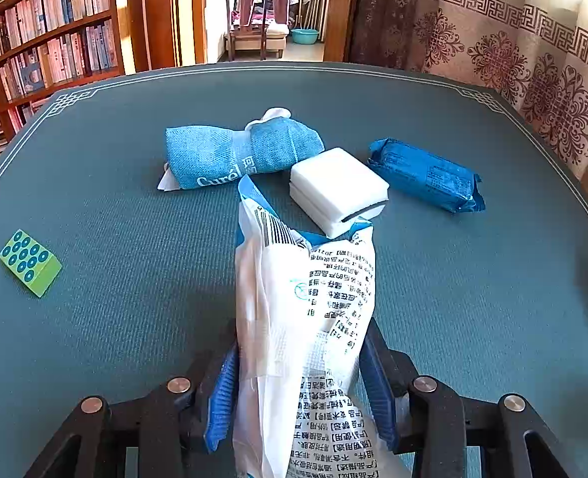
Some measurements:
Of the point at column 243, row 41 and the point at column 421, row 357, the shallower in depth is the point at column 421, row 357.
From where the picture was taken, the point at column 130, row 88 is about 34.3cm away.
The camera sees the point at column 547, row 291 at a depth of 17.5cm.
